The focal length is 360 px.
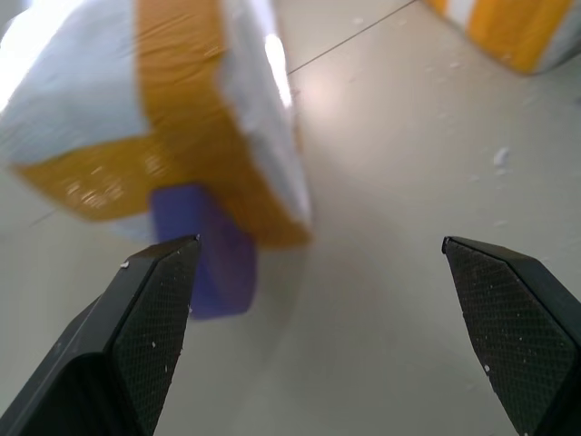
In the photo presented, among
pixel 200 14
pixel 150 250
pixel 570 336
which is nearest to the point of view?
pixel 570 336

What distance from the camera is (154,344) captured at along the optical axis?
7.0 cm

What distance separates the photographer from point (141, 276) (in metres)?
0.070

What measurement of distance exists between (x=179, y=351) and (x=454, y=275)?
0.244 ft

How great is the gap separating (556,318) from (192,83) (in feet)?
0.328

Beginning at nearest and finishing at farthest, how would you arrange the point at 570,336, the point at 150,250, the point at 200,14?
the point at 570,336 → the point at 150,250 → the point at 200,14

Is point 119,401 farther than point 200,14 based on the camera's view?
No

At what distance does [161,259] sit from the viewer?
0.077 meters

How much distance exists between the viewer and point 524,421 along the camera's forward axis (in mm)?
68

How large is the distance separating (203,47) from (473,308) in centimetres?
10.3

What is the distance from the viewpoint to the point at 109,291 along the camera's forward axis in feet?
0.221

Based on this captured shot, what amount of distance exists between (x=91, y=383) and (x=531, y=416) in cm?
7.9

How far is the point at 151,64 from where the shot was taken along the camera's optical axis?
0.350 feet

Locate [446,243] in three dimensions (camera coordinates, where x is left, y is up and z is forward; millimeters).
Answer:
(-45, -7, 103)

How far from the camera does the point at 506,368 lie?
74mm

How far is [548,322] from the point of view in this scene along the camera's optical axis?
0.203ft

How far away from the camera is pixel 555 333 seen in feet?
0.199

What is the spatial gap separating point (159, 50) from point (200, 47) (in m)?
0.013

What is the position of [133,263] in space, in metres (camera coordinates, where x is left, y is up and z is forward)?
(0.033, -0.009, 0.075)

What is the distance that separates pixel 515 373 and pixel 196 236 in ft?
0.265

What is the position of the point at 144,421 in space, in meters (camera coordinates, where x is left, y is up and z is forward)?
(0.027, -0.037, 0.065)

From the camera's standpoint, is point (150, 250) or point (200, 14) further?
point (200, 14)
